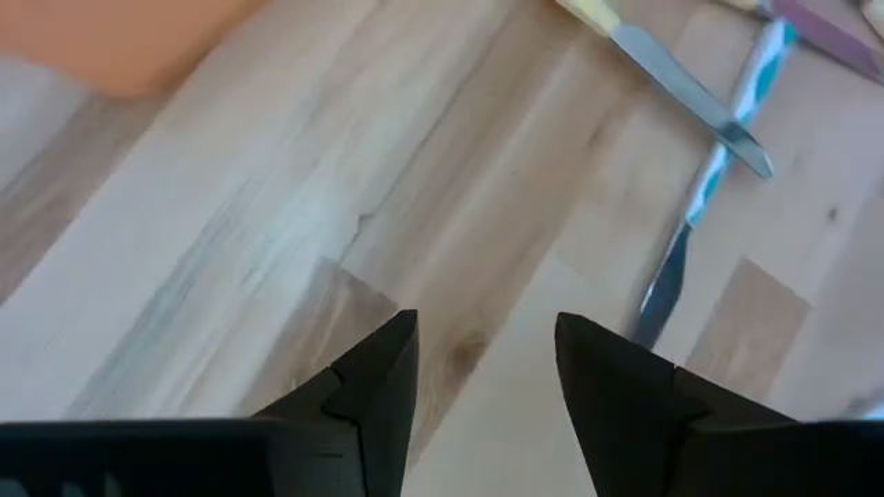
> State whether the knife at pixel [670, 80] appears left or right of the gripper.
Right.
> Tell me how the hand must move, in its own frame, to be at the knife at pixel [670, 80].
Right by 10.3 cm / up by 6.1 cm / forward by 14.4 cm.
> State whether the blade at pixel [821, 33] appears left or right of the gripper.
Right.
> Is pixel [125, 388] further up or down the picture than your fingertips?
Down.
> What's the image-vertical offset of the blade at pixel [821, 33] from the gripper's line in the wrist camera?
Up by 8.5 cm.
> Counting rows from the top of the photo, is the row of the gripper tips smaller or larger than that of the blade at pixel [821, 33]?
Larger.
